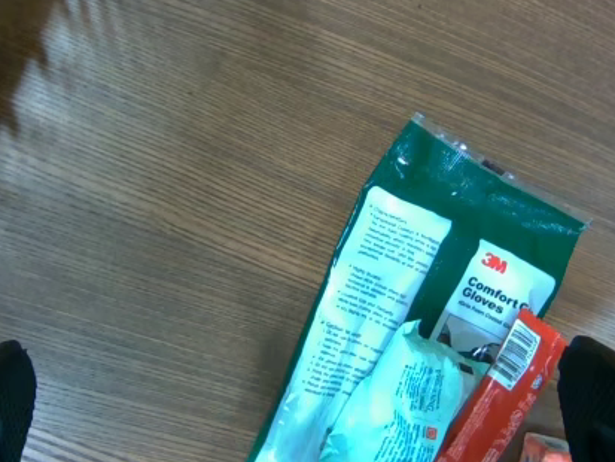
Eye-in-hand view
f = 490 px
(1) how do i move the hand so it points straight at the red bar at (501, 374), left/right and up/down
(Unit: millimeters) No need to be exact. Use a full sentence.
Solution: To center the red bar at (501, 374) on the tool axis, the gripper moves 97 millimetres to the right and 113 millimetres down.
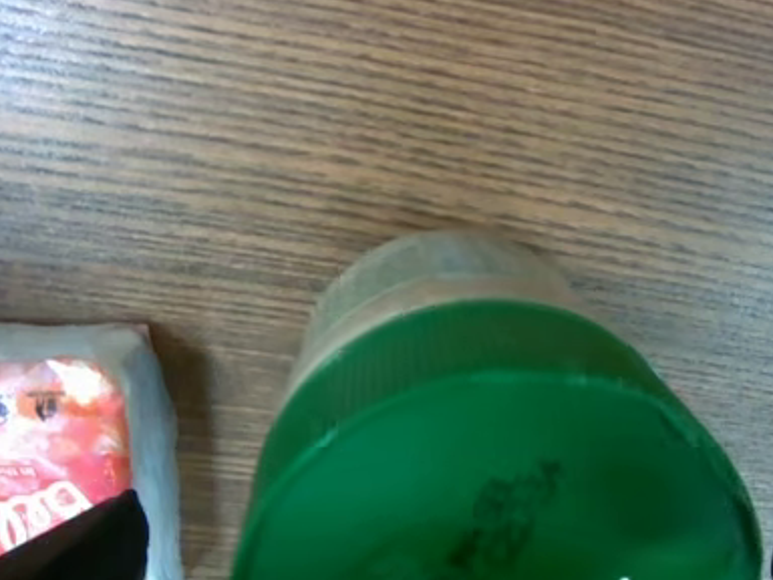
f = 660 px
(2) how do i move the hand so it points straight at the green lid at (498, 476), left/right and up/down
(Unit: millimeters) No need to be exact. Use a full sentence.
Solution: To center the green lid at (498, 476) on the tool axis, the gripper moves 5 millimetres to the right and 22 millimetres up.
